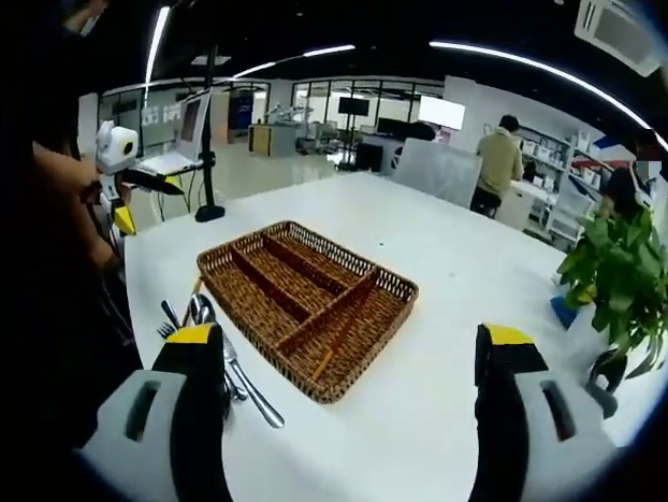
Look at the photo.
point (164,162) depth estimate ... 0.627 meters
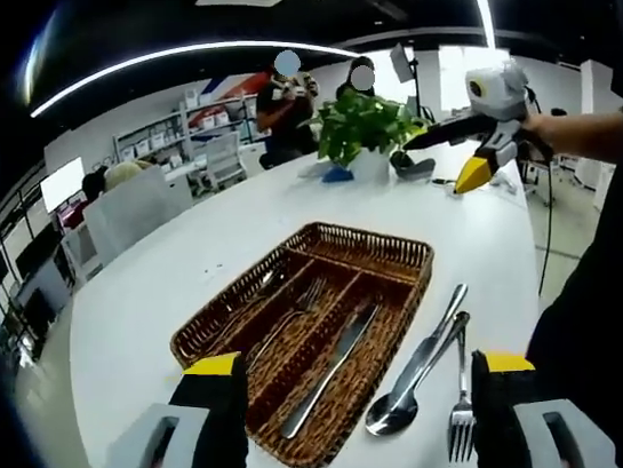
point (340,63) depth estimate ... 4.452 meters
